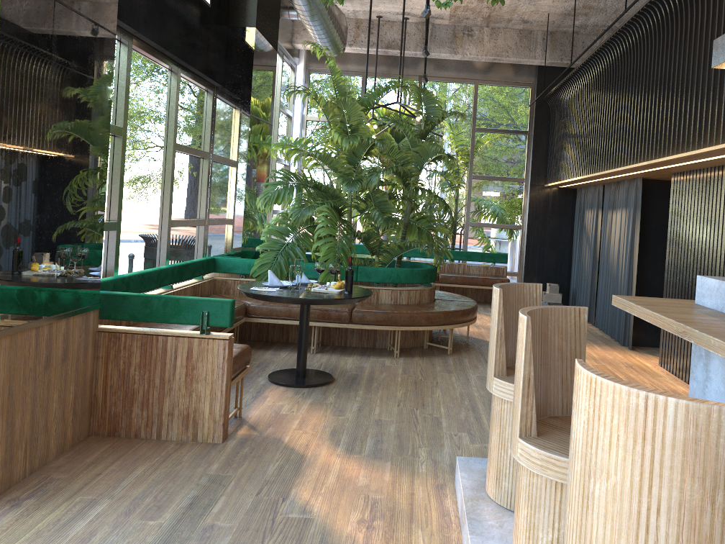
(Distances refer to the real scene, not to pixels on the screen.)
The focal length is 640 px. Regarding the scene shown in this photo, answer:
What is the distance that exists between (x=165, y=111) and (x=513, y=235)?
6730 millimetres

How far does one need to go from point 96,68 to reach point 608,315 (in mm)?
6765

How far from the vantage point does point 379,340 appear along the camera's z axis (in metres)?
6.78

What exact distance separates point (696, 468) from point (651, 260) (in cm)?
690

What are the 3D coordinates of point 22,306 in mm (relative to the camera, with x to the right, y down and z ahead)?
(-1610, 158, 3239)

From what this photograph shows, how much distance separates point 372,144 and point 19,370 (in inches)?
176

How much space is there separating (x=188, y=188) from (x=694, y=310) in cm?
490

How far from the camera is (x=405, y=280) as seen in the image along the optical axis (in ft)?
22.1

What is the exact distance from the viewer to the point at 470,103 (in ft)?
35.0

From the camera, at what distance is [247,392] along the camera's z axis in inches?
198

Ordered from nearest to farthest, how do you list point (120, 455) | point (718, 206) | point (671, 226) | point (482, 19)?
point (120, 455) → point (718, 206) → point (671, 226) → point (482, 19)

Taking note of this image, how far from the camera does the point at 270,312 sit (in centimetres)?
632

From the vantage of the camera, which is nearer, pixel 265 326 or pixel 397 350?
pixel 397 350

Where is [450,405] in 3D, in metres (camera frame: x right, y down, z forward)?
(0.67, 1.01, 4.88)

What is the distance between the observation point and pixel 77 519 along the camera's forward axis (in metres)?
3.02

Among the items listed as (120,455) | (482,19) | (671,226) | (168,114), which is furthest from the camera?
(482,19)

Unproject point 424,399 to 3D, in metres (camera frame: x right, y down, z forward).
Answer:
(0.49, 0.98, 5.01)

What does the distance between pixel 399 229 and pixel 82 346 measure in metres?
4.68

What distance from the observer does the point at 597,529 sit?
1.32 m

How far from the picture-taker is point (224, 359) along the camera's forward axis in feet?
12.9

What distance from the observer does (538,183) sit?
34.3 ft

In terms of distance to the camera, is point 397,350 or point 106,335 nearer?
point 106,335

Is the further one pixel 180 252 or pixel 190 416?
pixel 180 252
